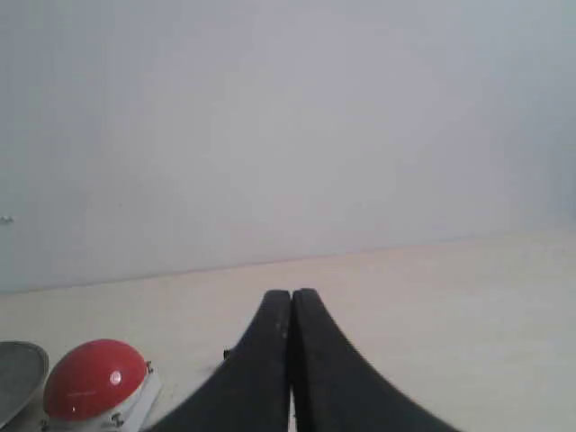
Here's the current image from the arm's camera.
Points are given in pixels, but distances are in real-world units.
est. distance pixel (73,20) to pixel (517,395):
657 mm
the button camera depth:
395 mm
